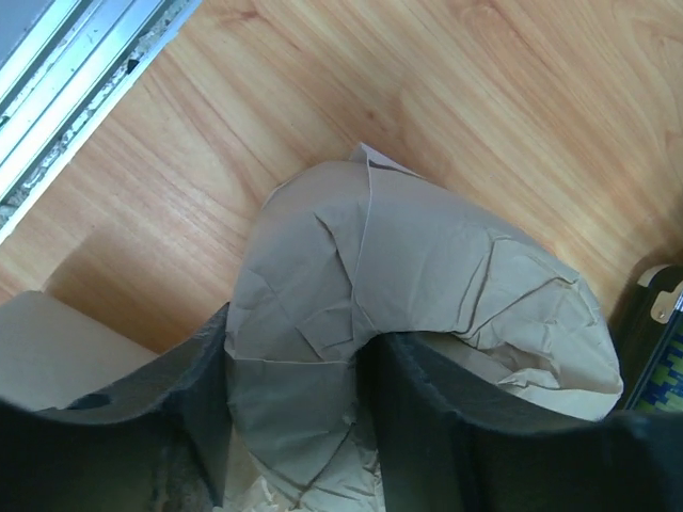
**Farther one, the surface at (144, 245) or the surface at (45, 331)?**
The surface at (144, 245)

**Measure the surface at (558, 124) to the surface at (45, 331), straight line. Answer in millimeters.**
239 mm

**Is the surface at (266, 79) nearer the camera than the surface at (372, 417), or is it the reverse?**
The surface at (372, 417)

**What is the depth value of the surface at (558, 124), in millimeters?**
228 mm

**Work out how far the surface at (490, 177) is from the camera's viewpoint. Answer in millimeters.**
229 mm

